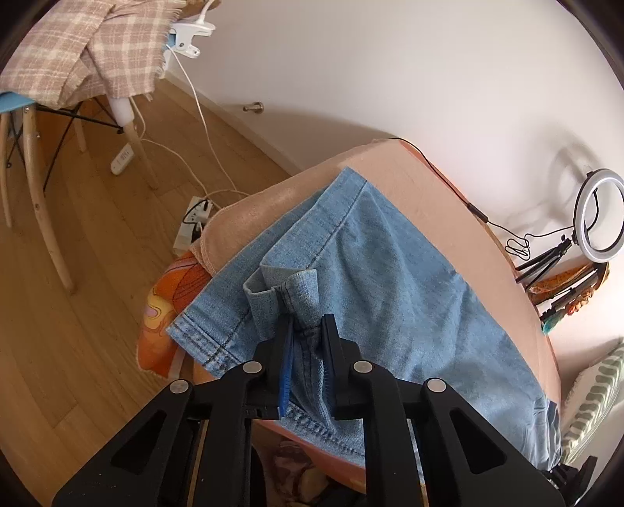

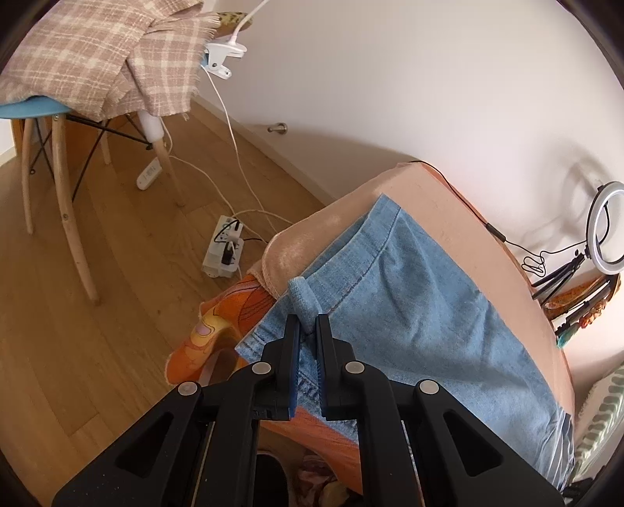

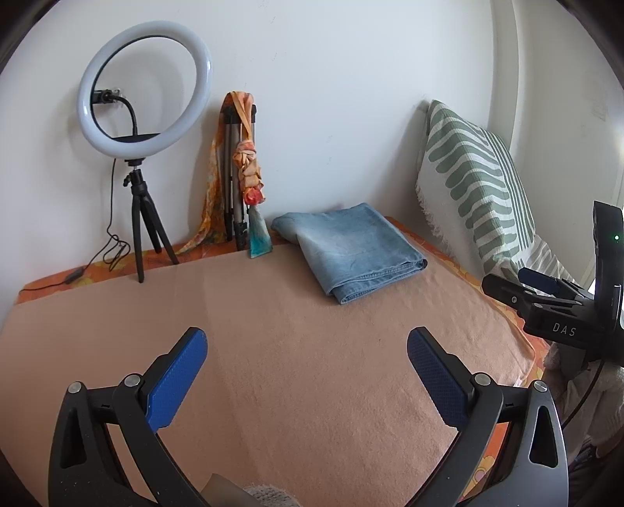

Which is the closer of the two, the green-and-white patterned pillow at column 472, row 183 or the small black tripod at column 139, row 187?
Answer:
The small black tripod.
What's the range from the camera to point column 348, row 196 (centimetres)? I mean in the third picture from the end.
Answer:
22.8 cm.
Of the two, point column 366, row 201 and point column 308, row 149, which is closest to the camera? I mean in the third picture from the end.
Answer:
Point column 366, row 201.
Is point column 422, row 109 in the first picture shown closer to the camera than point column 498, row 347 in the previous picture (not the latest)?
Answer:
No.
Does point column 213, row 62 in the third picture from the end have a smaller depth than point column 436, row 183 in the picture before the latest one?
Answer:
No.
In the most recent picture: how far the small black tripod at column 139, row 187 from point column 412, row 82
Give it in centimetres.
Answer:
74.8 cm.
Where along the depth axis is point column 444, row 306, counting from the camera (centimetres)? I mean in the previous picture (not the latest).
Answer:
20.4 cm.
